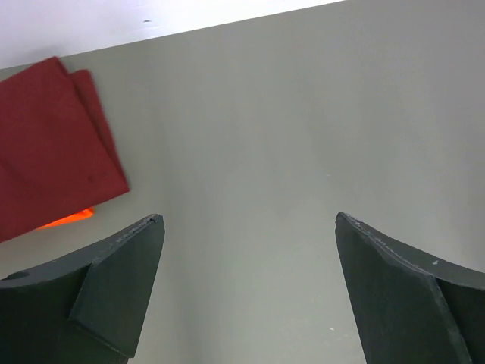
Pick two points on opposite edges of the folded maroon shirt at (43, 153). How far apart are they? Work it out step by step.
True size ≈ 20.4 cm
Opposite edges: (16, 73), (65, 216)
Size in pixels = √((65 − 16)² + (216 − 73)²) = 151 px
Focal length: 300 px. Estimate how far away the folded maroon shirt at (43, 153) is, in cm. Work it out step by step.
Depth = focal length × true size ÷ size in pixels = 300 × 20.4 ÷ 151 = 40.5 cm
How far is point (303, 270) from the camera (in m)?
0.413
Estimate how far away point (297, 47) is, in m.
0.459
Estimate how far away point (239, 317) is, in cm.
40.4
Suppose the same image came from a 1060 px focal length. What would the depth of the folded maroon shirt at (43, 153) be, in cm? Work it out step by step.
Depth = focal length × true size ÷ size in pixels = 1060 × 20.4 ÷ 151 = 143.2 cm
